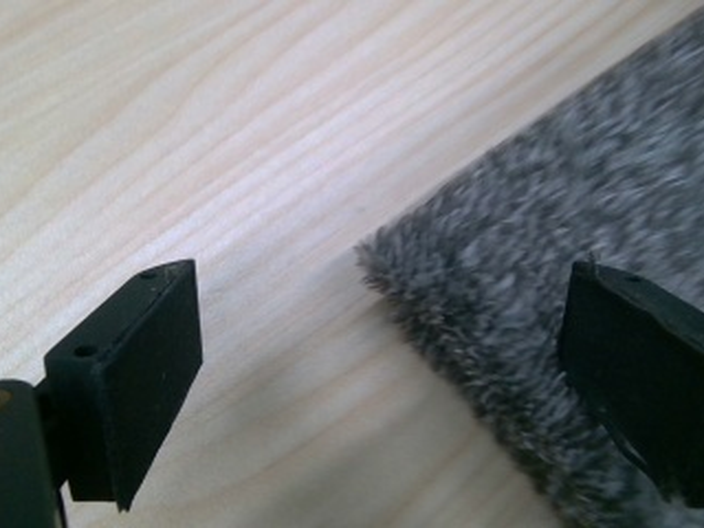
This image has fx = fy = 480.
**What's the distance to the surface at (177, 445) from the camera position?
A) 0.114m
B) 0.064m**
A)

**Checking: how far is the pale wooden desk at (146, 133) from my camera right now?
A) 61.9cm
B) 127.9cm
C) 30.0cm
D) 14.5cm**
D)

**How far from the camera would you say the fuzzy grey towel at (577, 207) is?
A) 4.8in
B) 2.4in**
A)

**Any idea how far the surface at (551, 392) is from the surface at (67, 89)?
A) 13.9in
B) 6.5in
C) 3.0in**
B)

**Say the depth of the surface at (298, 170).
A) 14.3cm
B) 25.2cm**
A)

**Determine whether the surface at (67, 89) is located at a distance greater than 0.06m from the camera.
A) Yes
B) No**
A)

